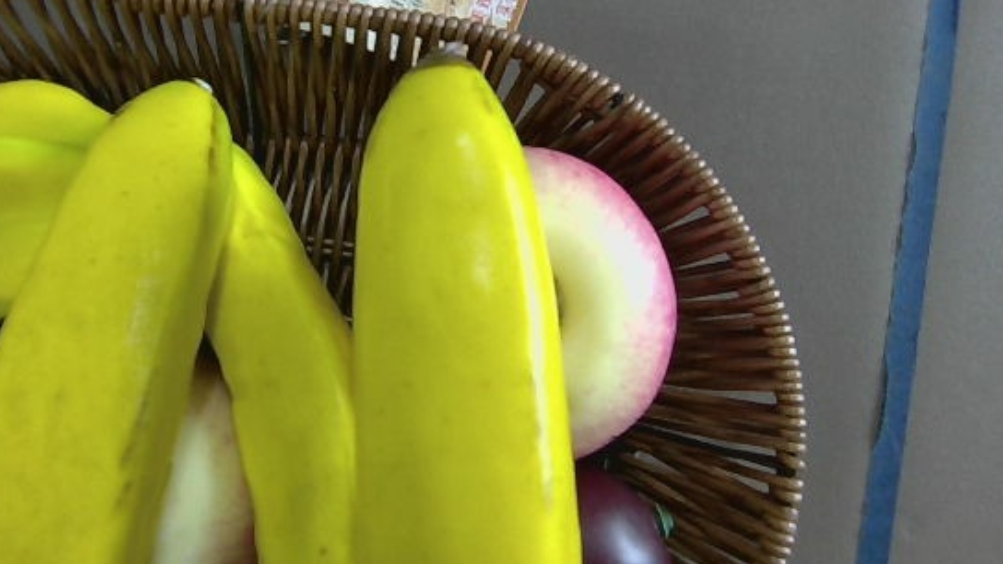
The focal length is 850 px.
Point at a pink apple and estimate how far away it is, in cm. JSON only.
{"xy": [613, 271], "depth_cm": 19.6}
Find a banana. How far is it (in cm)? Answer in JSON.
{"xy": [43, 539], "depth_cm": 16.3}
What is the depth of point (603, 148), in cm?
24.0
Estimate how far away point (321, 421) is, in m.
0.20
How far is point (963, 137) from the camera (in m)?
0.28
